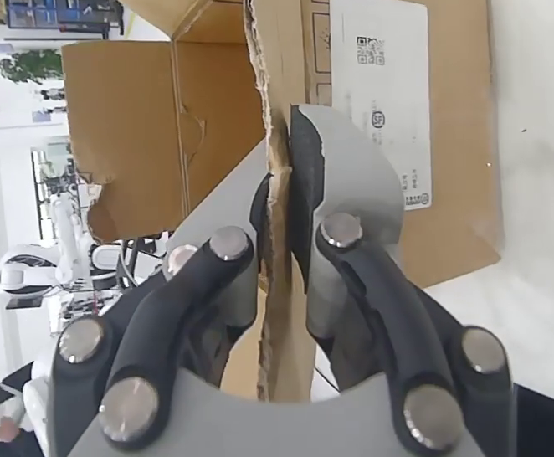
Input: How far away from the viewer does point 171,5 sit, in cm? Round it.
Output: Approx. 37 centimetres.
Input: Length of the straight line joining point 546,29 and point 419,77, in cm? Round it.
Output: Approx. 10 centimetres.
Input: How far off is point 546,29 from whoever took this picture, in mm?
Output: Approx. 225 millimetres.
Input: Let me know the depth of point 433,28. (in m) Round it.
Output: Approx. 0.22 metres.
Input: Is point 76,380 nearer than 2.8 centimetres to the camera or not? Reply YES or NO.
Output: NO.
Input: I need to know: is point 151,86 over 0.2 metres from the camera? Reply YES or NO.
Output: YES.
